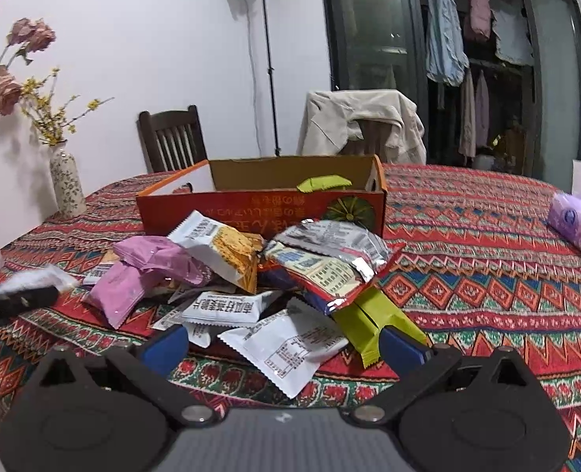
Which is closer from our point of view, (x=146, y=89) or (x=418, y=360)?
(x=418, y=360)

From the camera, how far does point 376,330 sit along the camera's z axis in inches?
7.02

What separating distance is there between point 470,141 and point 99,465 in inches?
134.78

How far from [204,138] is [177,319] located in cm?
135.1

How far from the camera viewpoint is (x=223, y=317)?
0.195 metres

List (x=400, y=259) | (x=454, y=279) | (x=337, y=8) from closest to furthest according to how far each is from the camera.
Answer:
1. (x=454, y=279)
2. (x=400, y=259)
3. (x=337, y=8)

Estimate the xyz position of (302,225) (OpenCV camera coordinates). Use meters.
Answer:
(0.012, -0.010, 0.281)

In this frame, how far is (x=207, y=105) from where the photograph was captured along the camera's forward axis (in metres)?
1.377

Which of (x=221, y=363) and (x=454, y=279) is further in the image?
(x=454, y=279)

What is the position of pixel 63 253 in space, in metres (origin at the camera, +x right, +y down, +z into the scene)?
(-0.374, 0.020, 0.377)

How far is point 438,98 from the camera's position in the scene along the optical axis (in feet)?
8.591

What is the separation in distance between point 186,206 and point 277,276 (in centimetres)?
18.0

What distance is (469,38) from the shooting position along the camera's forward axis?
1.929 metres

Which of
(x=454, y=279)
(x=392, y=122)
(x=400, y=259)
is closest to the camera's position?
(x=454, y=279)

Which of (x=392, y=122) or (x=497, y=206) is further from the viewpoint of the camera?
(x=392, y=122)

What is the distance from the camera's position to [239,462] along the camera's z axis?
0.128 ft

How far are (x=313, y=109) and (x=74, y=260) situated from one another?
1133mm

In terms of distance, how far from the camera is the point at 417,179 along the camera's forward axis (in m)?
0.593

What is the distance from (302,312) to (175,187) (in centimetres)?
35.0

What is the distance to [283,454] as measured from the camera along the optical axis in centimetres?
4.2

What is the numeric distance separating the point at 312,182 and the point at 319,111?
1.035 metres

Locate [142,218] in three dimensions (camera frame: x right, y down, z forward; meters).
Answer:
(-0.210, -0.028, 0.381)

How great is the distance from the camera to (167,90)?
3.521 ft
